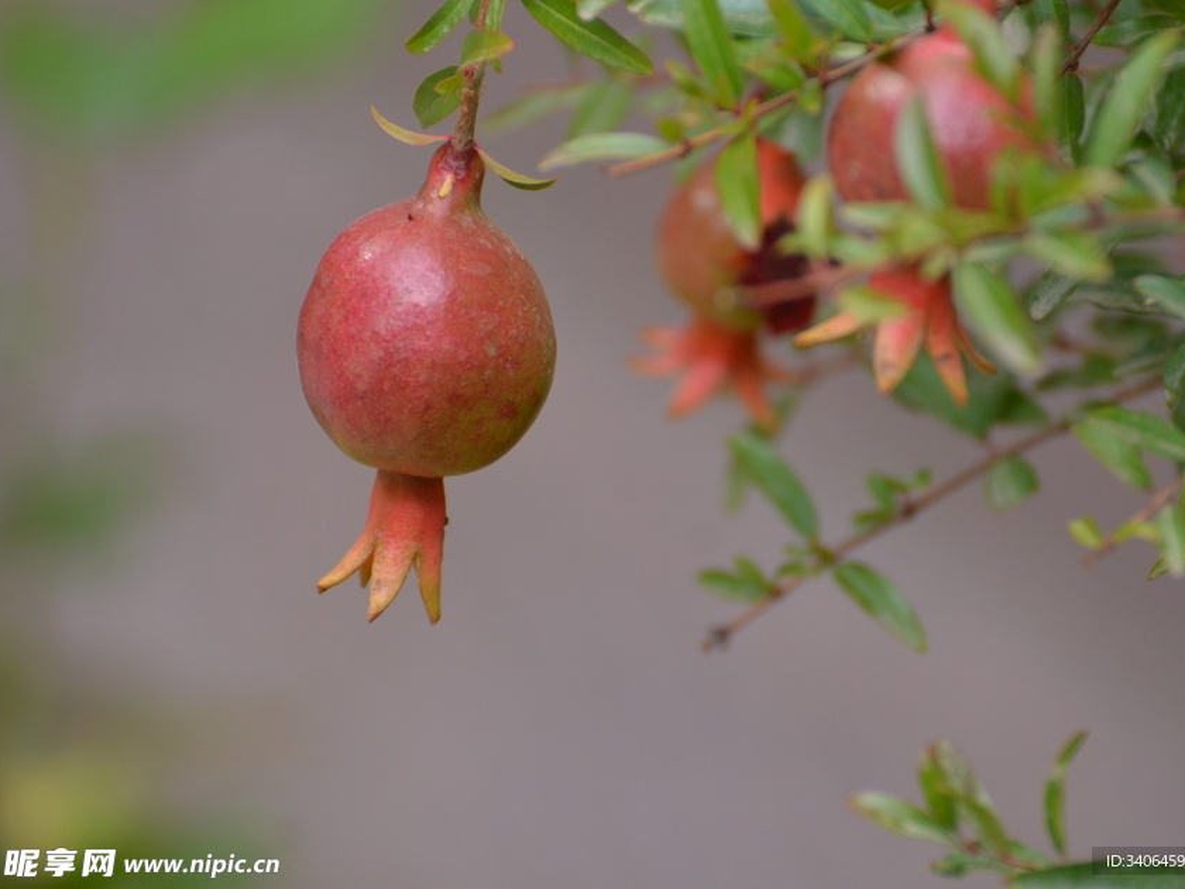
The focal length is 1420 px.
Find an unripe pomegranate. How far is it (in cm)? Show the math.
Pixel: (423, 364)
Opposite edges: (377, 615), (450, 144)
Size in pixels = √((450 - 377)² + (615 - 144)²) = 477 px
Actual size ≈ 7.1 cm
Depth = focal length × actual size / size in pixels = 1420 × 7.1 / 477 = 21.1 cm
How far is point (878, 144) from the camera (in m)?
0.19
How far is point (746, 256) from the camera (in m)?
0.30
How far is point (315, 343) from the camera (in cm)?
21.1
